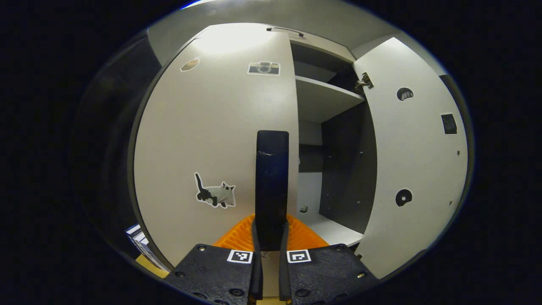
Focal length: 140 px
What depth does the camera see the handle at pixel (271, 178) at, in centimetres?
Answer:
13.0 centimetres
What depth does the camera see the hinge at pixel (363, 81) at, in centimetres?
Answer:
25.1 centimetres
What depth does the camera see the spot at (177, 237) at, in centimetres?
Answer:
13.2 centimetres
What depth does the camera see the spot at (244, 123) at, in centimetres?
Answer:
17.2 centimetres
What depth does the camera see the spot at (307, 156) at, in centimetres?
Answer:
53.6 centimetres
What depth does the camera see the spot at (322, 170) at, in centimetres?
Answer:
53.9 centimetres
